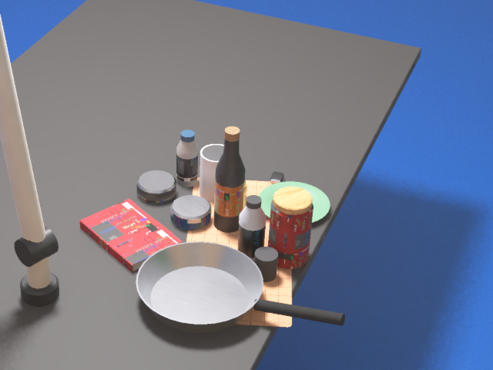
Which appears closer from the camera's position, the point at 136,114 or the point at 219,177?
the point at 219,177

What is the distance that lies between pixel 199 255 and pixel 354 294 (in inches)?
43.36

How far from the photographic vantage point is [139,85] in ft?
8.850

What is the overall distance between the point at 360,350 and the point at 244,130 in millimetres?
767

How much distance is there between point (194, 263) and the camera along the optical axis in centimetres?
211.9

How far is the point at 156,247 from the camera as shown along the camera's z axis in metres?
2.139

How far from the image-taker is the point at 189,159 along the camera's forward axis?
2305mm

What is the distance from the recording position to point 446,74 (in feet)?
13.924

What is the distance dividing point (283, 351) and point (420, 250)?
0.639 meters

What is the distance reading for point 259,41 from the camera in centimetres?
292.7

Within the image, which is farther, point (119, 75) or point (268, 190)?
point (119, 75)

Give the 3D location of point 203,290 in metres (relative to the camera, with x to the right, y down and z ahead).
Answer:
(-0.082, 0.203, 2.061)

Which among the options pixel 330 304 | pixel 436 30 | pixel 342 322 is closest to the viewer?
pixel 342 322

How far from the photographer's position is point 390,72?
9.249 feet

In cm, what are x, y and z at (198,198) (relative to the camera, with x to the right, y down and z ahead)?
(-10.1, 2.8, 225.5)

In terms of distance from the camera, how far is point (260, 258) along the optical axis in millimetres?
2073

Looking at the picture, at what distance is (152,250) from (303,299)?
104.8 centimetres
